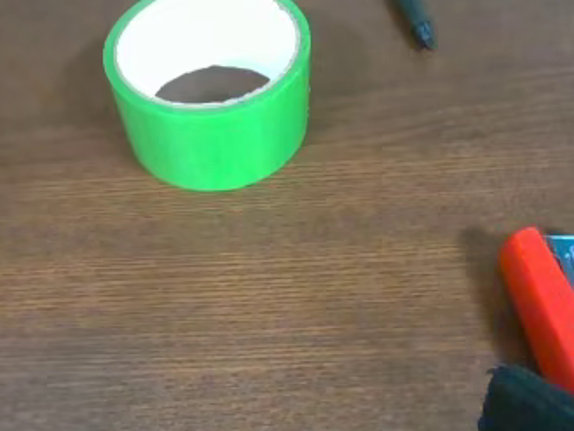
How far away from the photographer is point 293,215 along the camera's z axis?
25.0cm

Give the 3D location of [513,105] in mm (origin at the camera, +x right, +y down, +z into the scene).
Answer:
(107, -53, 283)

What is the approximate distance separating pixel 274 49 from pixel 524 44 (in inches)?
5.24

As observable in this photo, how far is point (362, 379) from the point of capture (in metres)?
0.211

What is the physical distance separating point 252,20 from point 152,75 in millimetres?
55

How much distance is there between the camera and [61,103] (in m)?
0.288

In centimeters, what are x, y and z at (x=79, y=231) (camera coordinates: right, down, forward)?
(-9.3, 0.7, 24.5)

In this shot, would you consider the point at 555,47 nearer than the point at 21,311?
No

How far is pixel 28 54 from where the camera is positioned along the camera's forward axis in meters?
0.310

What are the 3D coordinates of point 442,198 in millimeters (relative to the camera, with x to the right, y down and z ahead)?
(66, -8, 255)

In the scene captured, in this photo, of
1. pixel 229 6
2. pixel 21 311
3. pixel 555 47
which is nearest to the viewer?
pixel 21 311

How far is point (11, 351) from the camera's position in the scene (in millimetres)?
215

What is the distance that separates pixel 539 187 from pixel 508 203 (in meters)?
0.016

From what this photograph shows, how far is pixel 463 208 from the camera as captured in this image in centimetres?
25.2

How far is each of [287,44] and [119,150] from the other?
9.5 centimetres

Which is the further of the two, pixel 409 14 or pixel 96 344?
pixel 409 14

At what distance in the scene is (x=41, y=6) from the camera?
33.4 cm

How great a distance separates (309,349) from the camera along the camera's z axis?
0.217 metres

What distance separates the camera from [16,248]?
240mm

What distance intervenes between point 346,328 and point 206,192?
8.7 centimetres

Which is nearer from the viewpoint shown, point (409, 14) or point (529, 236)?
point (529, 236)

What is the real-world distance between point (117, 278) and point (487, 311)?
0.482 feet

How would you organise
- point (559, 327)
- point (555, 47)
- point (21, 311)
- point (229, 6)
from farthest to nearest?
point (555, 47) → point (229, 6) → point (21, 311) → point (559, 327)
